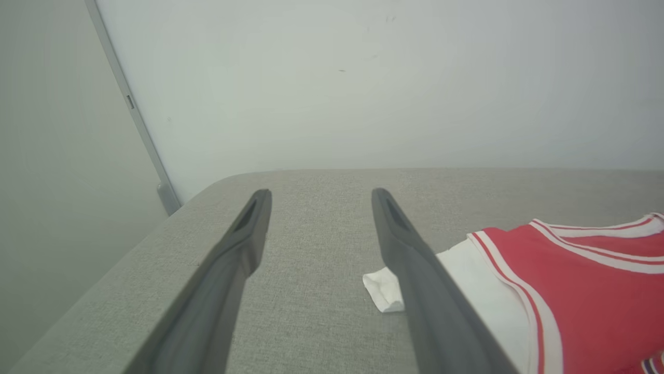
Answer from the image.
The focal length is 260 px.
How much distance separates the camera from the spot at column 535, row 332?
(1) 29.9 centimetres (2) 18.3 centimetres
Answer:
2
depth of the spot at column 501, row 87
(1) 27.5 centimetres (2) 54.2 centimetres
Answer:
2
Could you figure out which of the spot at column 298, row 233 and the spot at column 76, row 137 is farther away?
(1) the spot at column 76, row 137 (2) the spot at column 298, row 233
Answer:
1
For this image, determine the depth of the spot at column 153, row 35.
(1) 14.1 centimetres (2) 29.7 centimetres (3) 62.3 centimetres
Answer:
3
